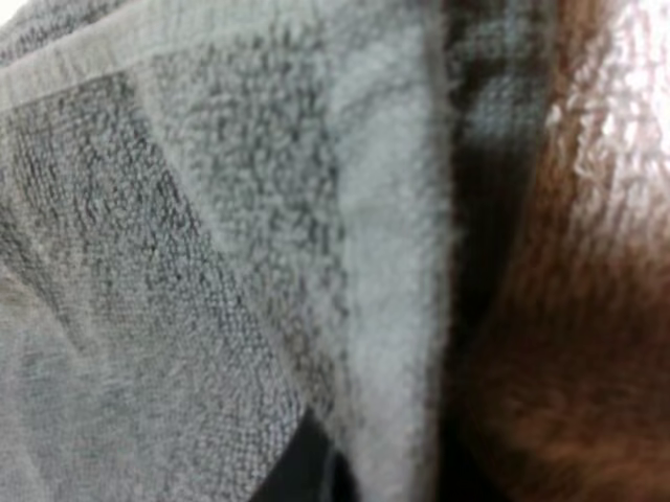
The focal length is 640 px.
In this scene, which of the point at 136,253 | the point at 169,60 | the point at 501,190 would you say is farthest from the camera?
the point at 136,253

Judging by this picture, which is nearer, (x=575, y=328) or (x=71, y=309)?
(x=575, y=328)

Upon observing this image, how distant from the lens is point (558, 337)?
0.306 ft

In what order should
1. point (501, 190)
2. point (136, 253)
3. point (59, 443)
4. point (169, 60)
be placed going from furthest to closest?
point (59, 443), point (136, 253), point (169, 60), point (501, 190)

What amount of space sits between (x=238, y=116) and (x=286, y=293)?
32mm

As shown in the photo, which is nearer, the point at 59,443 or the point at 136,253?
the point at 136,253

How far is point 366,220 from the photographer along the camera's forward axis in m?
0.096

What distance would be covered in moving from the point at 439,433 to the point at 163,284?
0.079m

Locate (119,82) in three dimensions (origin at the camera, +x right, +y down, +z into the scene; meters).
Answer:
(-0.046, -0.037, 0.132)

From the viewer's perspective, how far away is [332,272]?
10.2 centimetres

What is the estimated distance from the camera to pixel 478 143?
0.091 meters

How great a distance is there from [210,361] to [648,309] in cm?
9.0

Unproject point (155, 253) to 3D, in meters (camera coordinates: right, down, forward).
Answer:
(-0.042, -0.002, 0.143)

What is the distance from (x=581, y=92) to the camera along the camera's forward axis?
82 mm

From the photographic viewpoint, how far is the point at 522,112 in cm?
8.7

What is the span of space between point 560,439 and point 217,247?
0.072 meters

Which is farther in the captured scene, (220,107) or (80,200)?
(80,200)

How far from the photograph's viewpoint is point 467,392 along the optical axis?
10.3 centimetres

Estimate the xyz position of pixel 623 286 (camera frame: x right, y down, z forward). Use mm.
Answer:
(38, 3, 87)

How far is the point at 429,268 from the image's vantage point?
0.092m

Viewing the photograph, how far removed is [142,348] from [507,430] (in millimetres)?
91

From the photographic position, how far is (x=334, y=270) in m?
0.102
